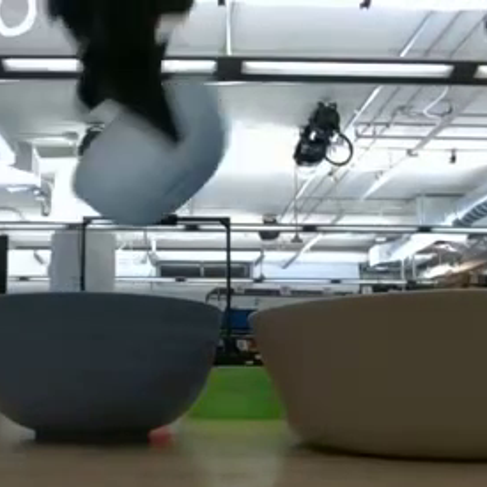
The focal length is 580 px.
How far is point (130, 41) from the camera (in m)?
0.428
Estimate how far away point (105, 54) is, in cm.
45.5
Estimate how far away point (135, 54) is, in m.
0.428
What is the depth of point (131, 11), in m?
0.370
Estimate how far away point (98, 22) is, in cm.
38.4
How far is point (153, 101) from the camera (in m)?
0.456
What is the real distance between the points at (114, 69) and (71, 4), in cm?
6.1
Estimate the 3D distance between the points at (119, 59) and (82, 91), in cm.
10.4
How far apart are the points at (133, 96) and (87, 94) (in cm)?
8.3
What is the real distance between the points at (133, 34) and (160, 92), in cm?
4.8
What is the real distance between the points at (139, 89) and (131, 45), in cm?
3.2
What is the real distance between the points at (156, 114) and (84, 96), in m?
0.102
